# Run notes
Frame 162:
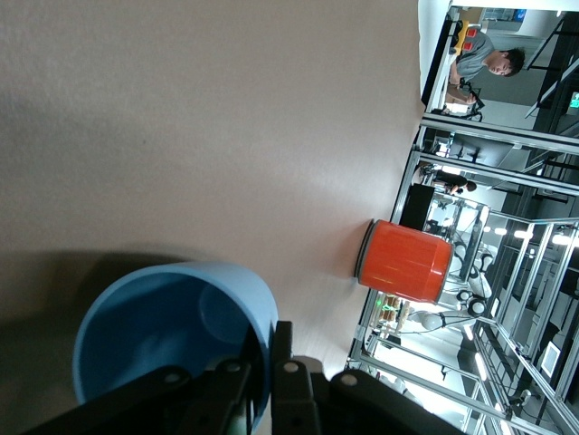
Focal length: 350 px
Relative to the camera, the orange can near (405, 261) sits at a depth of 823 millimetres.
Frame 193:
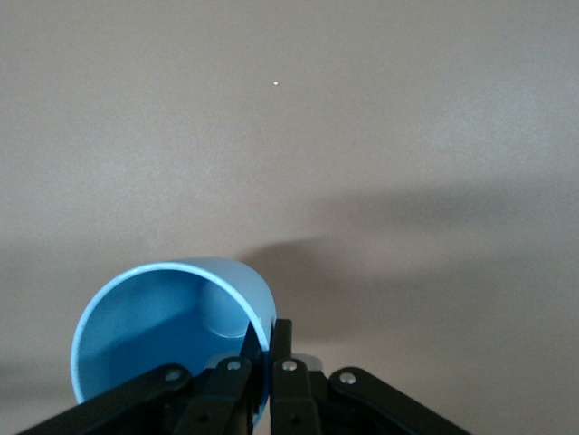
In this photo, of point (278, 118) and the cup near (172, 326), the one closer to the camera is the cup near (172, 326).
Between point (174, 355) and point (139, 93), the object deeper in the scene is point (139, 93).
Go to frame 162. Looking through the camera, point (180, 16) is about 155 millimetres away.
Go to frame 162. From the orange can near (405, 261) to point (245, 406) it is 763 millimetres.
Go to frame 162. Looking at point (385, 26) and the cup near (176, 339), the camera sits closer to the cup near (176, 339).
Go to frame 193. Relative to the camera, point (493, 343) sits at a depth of 261 millimetres.
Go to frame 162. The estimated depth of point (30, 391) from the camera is 138 millimetres.
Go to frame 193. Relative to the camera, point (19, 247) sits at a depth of 265 millimetres.
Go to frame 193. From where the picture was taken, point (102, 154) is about 258 millimetres away.
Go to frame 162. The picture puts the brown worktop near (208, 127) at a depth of 196 millimetres.
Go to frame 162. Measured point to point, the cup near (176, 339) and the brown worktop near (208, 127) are 121 millimetres apart.
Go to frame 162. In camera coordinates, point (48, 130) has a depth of 117 millimetres.
